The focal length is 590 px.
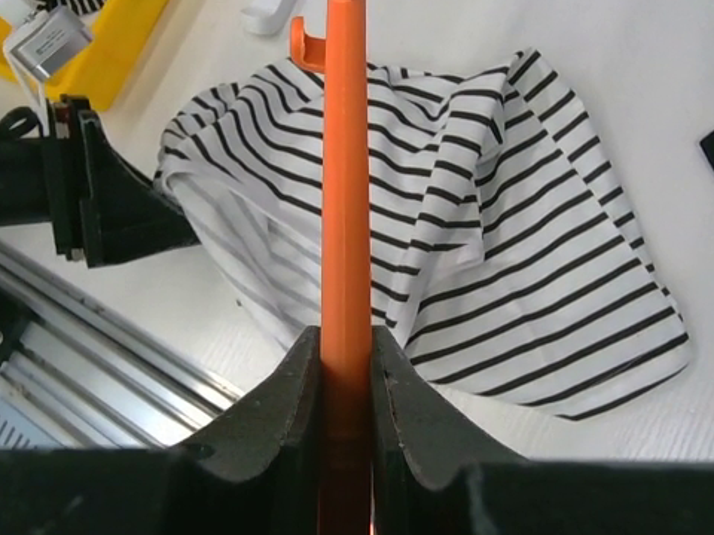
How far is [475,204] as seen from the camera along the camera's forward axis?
406 millimetres

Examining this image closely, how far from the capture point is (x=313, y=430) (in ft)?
0.301

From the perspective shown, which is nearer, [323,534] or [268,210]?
[323,534]

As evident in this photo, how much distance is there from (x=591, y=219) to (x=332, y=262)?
327 mm

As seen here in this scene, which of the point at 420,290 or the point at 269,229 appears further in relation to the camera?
the point at 269,229

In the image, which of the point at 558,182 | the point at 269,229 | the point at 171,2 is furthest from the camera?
the point at 171,2

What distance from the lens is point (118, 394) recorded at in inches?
19.46

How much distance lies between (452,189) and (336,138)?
10.61 inches

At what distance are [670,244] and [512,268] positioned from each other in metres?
0.105

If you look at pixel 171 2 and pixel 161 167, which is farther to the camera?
pixel 171 2

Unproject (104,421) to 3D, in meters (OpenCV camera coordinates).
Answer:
(-0.212, 0.129, 0.492)

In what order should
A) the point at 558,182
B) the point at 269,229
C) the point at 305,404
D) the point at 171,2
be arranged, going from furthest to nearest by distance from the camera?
1. the point at 171,2
2. the point at 269,229
3. the point at 558,182
4. the point at 305,404

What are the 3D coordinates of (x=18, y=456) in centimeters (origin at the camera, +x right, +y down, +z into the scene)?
(-2.0, 1.1, 3.4)

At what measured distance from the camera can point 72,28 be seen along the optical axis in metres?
0.343

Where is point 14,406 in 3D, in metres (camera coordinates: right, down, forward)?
(-0.306, 0.124, 0.521)

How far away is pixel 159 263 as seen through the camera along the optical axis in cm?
50.9

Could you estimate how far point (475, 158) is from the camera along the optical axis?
0.392 metres

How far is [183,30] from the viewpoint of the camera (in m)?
0.557

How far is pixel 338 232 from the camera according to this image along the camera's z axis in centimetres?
12.4

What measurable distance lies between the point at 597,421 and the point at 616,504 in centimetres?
38.6

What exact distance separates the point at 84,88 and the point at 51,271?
17.2cm

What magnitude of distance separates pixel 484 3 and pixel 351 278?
1.377ft

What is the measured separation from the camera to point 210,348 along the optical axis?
478 millimetres
